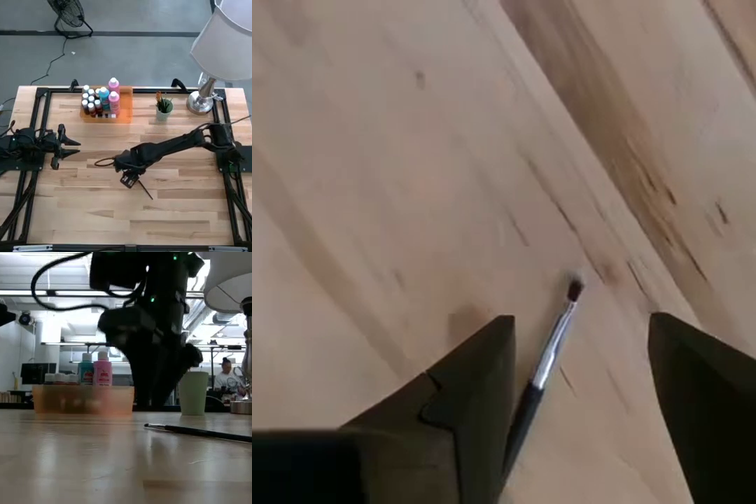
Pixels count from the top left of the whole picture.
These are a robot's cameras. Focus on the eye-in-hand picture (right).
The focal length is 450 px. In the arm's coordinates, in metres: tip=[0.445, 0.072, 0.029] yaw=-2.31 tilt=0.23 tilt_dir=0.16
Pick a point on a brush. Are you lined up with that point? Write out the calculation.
Brush: pixel (545, 367)
Spot straight below the gripper: (601, 287)
Offset right in the image ≈ -0.017 m
Offset up in the image ≈ -0.028 m
Image right, in the arm's axes = (cos(yaw), sin(yaw)) = (cos(-2.31), sin(-2.31)) = (-0.674, -0.739)
Image up, in the arm's axes = (-sin(yaw), cos(yaw)) = (0.739, -0.674)
Move = offset right * image right + offset up * image up = -0.017 * (-0.674, -0.739) + (-0.028) * (0.739, -0.674) = (-0.009, 0.031) m
New position = tip + move = (0.445, 0.072) + (-0.009, 0.031) = (0.436, 0.103) m
Length of the move = sqrt((-0.009)^2 + 0.031^2) = 0.032 m
Lined up (within 0.02 m)? 0.032 >= 0.02, so no
